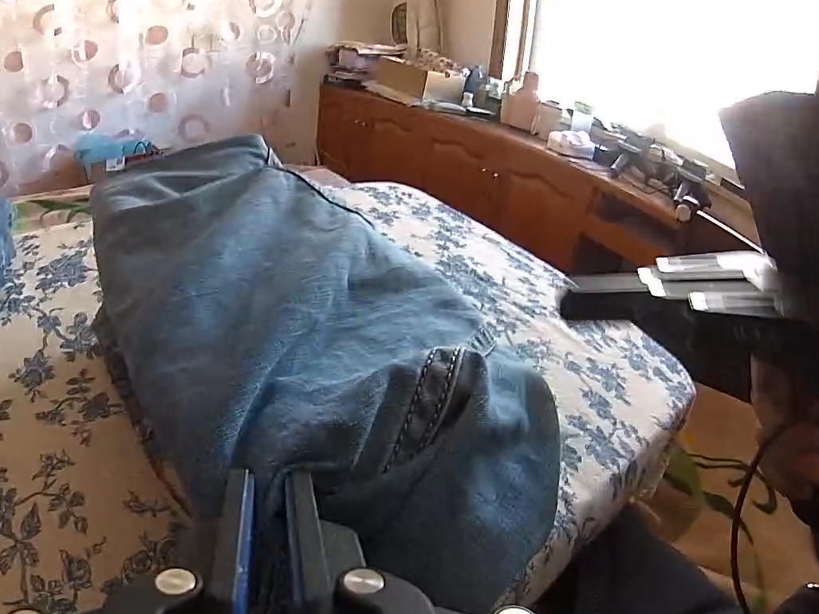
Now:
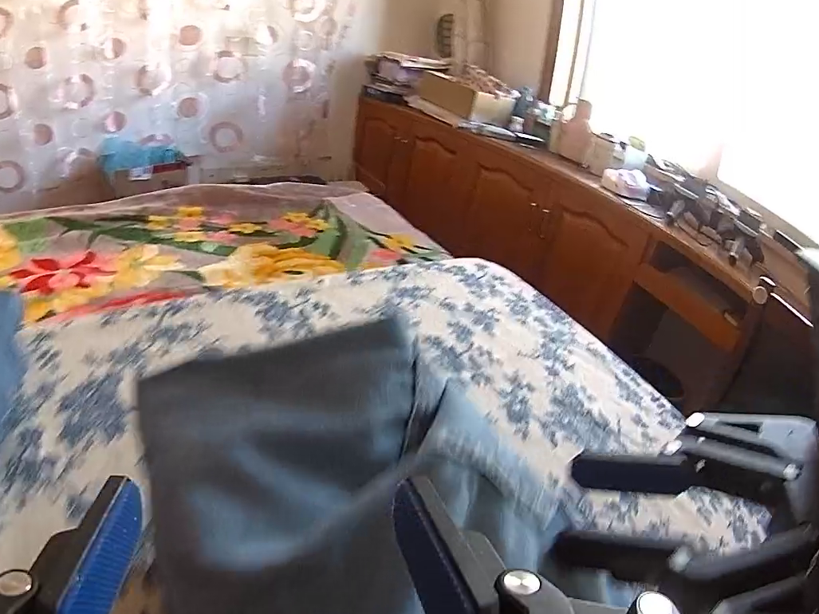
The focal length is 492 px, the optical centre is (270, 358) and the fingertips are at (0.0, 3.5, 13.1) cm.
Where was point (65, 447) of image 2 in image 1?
[40, 291]
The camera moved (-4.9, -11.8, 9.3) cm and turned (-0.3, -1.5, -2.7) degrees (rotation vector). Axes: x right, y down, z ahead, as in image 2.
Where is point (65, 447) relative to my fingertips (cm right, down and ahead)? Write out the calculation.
In image 1: (40, 291)
Lens distortion: too large to triangulate
Depth ≈ 27.5 cm
Right of the camera ≈ -12.3 cm
Down from the camera ≈ 5.4 cm
Offset = (right, down, depth) - fingertips = (-12.3, 5.4, 27.5) - (0.0, 3.5, 13.1) = (-12.3, 1.9, 14.4) cm
Is that point where the fingertips would close? no
